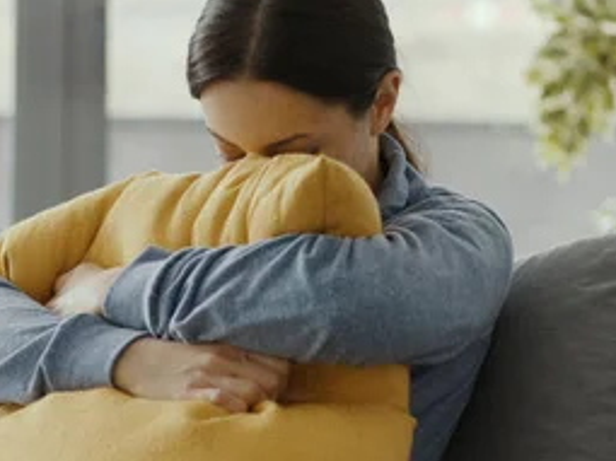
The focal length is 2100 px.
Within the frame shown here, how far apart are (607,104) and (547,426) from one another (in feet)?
5.48

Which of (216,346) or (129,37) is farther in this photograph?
(129,37)

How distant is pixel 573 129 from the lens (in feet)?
11.8

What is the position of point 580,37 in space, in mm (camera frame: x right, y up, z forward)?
(460, 326, 3596)

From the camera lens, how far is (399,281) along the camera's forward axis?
1.83 metres

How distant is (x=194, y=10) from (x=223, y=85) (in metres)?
1.79

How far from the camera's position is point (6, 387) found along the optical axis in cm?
197

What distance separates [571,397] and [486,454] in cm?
10

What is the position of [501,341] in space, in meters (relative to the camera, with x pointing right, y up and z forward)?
(0.19, -0.11, 2.04)

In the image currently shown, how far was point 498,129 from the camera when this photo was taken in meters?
3.89

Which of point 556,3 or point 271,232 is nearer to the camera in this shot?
point 271,232

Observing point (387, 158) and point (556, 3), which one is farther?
point (556, 3)

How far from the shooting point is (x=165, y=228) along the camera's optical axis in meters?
2.01

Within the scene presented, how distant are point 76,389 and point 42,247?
0.24 m

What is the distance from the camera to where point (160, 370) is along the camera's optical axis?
186cm

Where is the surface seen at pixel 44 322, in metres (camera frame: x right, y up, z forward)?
(-0.25, -0.09, 1.99)

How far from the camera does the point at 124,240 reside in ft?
6.70

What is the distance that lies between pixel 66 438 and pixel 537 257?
0.53 metres

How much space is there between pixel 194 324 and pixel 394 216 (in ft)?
0.87

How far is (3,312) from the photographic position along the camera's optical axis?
2040 mm

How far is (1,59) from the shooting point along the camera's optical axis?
12.4 ft
